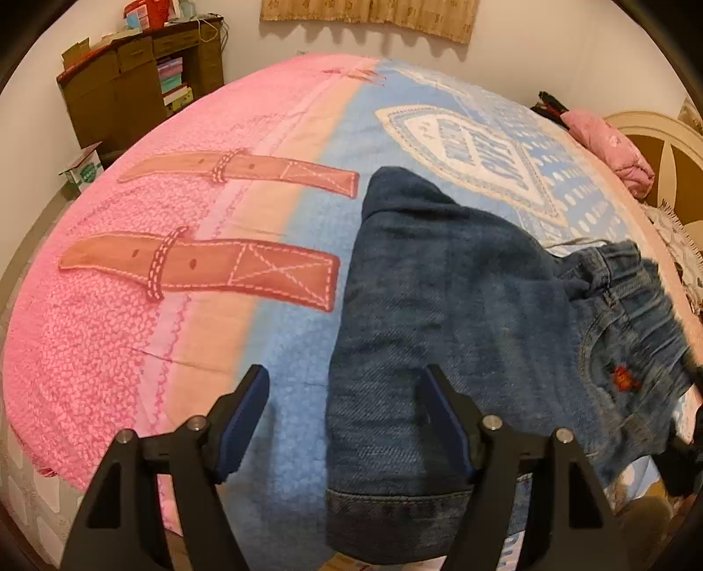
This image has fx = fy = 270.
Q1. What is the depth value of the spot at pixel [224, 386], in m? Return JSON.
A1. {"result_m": 0.144}

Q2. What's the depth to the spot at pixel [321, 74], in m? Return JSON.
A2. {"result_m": 0.441}

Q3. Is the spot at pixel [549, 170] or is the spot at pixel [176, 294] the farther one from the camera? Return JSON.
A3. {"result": "spot at pixel [549, 170]"}

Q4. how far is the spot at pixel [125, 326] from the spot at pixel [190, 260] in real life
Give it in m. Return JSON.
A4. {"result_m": 0.072}

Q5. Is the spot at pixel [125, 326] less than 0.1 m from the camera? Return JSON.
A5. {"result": false}

